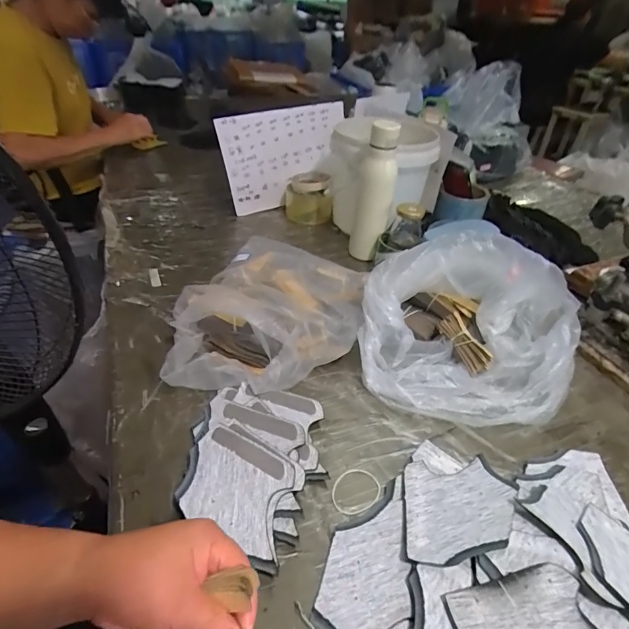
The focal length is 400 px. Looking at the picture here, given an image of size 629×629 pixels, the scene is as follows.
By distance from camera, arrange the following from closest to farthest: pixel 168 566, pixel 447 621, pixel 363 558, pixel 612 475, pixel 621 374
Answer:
pixel 168 566 < pixel 447 621 < pixel 363 558 < pixel 612 475 < pixel 621 374

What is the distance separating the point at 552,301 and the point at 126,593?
54.7 cm

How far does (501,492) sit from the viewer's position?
40.3 cm

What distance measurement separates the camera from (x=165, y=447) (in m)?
0.436

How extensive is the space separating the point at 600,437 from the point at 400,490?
10.62 inches

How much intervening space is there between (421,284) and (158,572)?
0.430 metres

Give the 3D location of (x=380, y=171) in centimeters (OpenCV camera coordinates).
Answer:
(11.4, -24.6, 69.2)

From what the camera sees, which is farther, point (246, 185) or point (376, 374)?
point (246, 185)

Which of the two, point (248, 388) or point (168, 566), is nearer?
point (168, 566)

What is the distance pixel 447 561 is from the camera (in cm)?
34.4

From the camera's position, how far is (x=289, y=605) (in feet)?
1.077

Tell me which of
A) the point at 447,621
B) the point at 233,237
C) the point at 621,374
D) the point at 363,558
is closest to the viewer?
the point at 447,621

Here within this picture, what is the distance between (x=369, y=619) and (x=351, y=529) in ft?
0.231

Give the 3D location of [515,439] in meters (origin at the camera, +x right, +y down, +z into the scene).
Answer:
(0.237, 0.147, 0.474)

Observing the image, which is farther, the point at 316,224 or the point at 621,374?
the point at 316,224

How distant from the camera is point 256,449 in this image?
0.416m

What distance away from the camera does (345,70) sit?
2.084 metres

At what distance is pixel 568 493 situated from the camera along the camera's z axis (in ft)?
1.359

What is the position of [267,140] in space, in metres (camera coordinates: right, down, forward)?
(-0.104, -0.383, 0.886)

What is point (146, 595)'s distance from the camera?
255 millimetres

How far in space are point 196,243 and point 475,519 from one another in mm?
649

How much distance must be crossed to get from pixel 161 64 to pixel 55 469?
53.11 inches

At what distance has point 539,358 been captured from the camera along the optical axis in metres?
0.525
